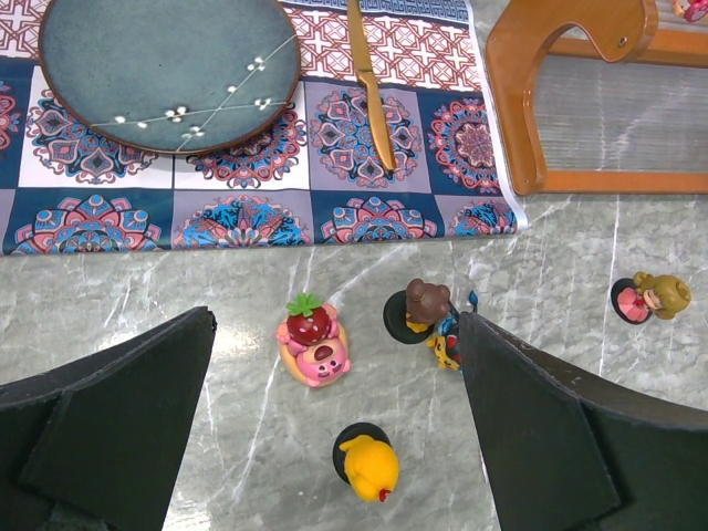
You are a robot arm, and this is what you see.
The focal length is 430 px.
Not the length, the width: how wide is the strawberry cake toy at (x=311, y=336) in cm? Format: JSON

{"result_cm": 5.1}

